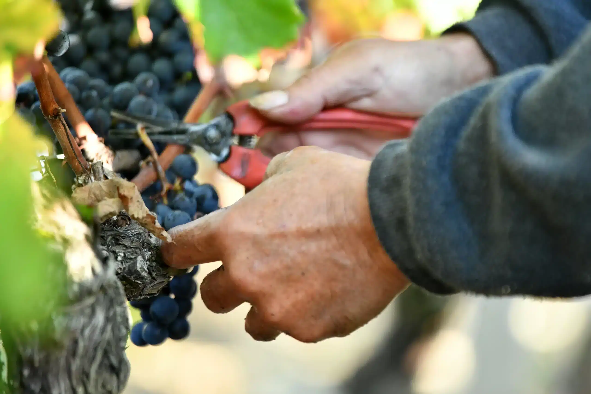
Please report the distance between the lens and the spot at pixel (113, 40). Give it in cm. 48.2 centimetres
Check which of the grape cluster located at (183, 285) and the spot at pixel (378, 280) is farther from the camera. the grape cluster located at (183, 285)
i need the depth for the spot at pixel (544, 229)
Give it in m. 0.346 metres
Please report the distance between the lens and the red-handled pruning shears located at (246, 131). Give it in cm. 51.2 centimetres
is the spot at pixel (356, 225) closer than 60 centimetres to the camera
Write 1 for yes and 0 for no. 1
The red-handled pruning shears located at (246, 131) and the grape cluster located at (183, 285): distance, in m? 0.106 metres
